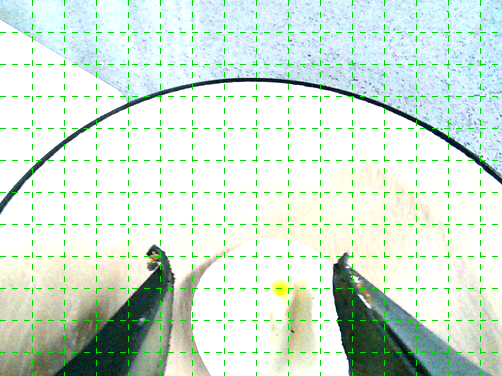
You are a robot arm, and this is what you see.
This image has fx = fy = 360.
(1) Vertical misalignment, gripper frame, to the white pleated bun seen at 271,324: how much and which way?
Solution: In the gripper's frame, the white pleated bun seen at 271,324 sits relative to its pointing line, up or down, at 1.8 cm down.
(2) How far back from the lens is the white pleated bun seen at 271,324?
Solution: The distance between the lens and the white pleated bun seen at 271,324 is 10.9 cm.
